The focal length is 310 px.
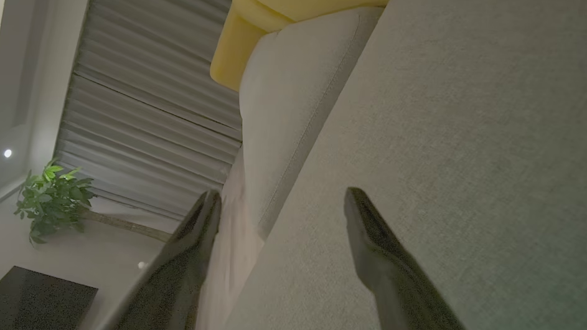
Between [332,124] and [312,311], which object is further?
[332,124]

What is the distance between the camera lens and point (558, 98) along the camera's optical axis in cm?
14.6

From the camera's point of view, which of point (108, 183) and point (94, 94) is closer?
point (94, 94)

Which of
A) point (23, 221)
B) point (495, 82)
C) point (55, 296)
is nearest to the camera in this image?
point (495, 82)

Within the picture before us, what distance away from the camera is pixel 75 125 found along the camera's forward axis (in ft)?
11.352

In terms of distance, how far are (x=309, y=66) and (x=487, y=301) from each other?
1.982 ft

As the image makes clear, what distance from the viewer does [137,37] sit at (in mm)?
3248

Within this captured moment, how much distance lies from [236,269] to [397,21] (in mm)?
1891

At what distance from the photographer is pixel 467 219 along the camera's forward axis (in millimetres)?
163

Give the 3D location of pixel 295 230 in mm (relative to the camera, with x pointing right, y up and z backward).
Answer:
(3, -74, -348)

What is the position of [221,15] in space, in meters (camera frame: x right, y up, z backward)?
(-0.772, 1.608, -3.305)

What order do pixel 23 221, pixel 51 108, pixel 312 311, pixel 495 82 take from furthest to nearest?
pixel 51 108, pixel 23 221, pixel 312 311, pixel 495 82

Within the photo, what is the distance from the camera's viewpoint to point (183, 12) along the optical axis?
3234 mm

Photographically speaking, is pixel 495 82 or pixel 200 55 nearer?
pixel 495 82

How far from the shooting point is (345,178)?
0.290 metres

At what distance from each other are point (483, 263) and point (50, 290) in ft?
10.381

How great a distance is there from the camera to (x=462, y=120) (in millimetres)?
192

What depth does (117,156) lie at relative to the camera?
366.1 cm

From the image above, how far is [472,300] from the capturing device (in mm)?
145

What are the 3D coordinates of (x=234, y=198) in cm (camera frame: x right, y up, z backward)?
(-55.8, -32.4, -289.3)

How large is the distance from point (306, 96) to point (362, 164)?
39.2 cm

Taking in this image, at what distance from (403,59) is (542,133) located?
0.161 metres

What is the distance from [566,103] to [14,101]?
4141 millimetres
